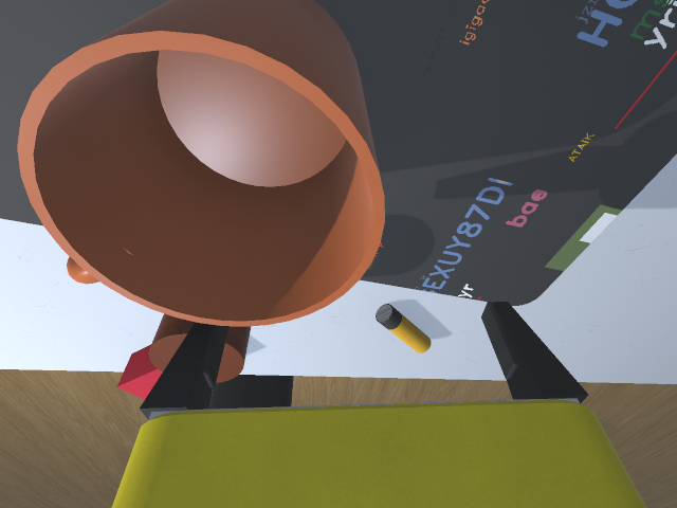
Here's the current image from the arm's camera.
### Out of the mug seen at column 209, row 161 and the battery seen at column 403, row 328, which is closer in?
The mug is in front.

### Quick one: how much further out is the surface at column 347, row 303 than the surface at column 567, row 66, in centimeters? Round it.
by 10 cm

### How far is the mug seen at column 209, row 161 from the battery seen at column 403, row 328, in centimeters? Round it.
About 16 cm, straight-line.

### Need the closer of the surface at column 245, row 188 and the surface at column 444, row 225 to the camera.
That would be the surface at column 245, row 188.

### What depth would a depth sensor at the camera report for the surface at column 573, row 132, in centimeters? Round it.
Approximately 17 cm.

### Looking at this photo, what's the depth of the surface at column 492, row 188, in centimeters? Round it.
The camera is 19 cm from the surface at column 492, row 188.

